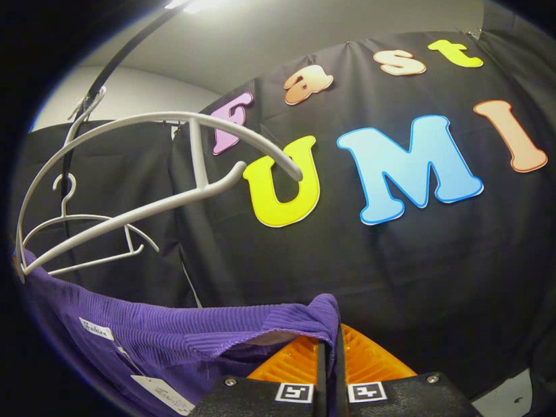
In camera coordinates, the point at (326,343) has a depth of ten centimetres.
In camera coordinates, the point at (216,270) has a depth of seventy-seven centimetres.
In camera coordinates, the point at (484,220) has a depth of thirty-two centimetres.
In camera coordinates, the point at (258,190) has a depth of seventy-three centimetres.
